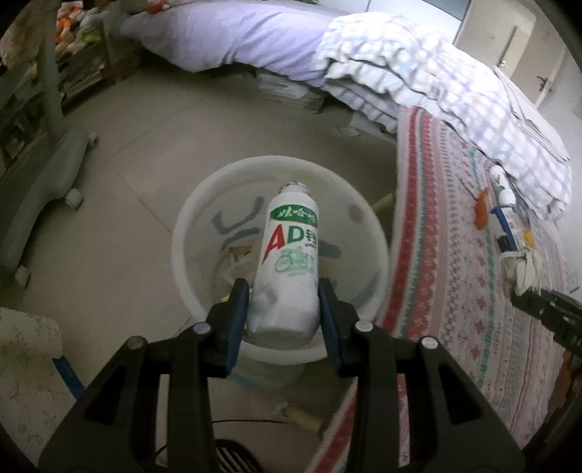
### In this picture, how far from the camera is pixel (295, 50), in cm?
42.6

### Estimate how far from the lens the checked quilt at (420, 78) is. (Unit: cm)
29.1

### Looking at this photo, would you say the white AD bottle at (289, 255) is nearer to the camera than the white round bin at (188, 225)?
yep

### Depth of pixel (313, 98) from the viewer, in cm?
73.4

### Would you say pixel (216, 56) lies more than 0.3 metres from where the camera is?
yep

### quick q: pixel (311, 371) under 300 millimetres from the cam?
nope

